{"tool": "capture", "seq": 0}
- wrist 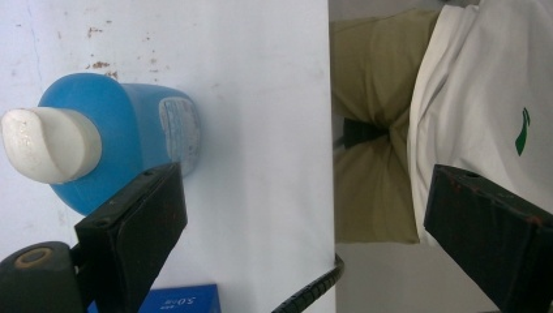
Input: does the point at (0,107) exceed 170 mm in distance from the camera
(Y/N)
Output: Y
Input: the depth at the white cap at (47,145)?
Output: 102 mm
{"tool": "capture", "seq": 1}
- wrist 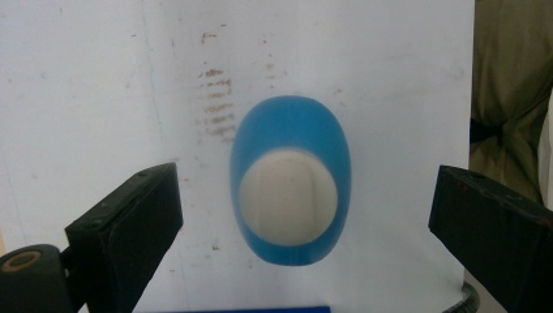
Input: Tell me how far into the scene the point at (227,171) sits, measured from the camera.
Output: 278 mm
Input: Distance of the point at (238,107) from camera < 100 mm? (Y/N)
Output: N
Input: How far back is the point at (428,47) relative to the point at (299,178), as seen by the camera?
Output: 159 mm
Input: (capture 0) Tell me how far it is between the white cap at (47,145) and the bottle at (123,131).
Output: 32 mm
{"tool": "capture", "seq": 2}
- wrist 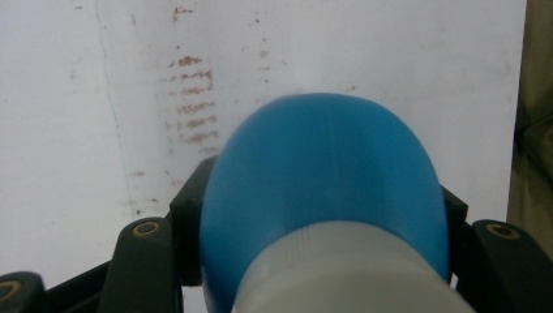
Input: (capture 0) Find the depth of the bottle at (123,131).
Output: 130 mm
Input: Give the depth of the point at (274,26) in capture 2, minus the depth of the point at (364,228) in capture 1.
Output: -74 mm
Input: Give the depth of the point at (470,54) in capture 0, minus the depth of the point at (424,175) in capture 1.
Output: 70 mm
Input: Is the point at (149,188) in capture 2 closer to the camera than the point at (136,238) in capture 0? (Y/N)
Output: N
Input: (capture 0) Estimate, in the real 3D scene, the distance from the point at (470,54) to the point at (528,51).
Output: 52 mm
